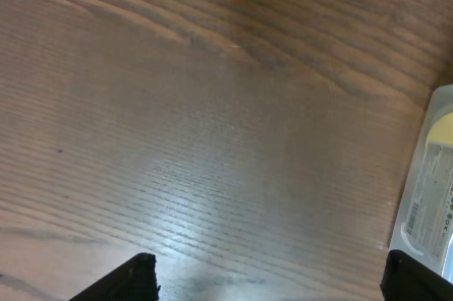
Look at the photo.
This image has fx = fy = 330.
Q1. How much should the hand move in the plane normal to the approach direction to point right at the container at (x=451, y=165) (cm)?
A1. right: 13.3; down: 3.8

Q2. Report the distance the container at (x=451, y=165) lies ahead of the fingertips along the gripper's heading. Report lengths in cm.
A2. 13.3

